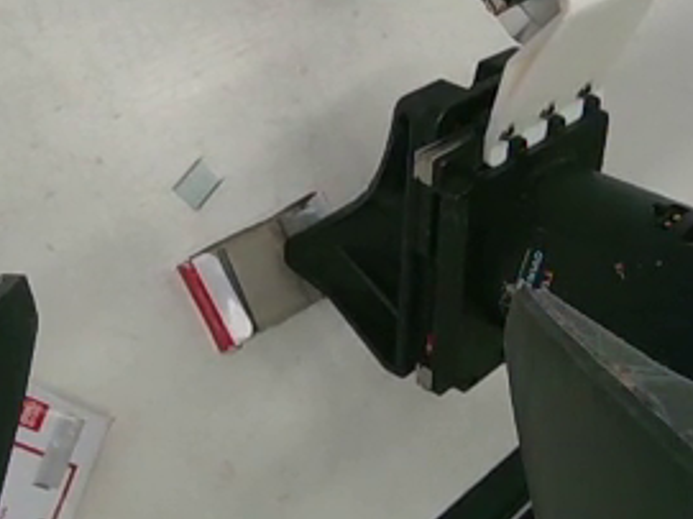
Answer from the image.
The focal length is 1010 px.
- how far away is point [67, 331] from the camera in this shot
Report lengths in metres.
- 0.361 metres
- How much distance separates the camera from point [497, 249] in metres?
- 0.297 metres
- Say which is more distant from the camera: point [563, 507] or point [364, 62].
- point [364, 62]
- what depth is point [538, 47] at
Report lengths in metres.
- 0.264 metres
- What is the Euclidean distance between point [563, 507] and point [364, 62] in metres?
- 0.355 metres
- Could you tell me how far apart point [67, 331] and point [538, 47] really are in metres?
- 0.197 metres
- is point [459, 175] behind point [678, 481] depth-wise
- yes
- I'm wondering how far point [459, 175] is from point [678, 481]. Report lengths in metres.
- 0.202 metres
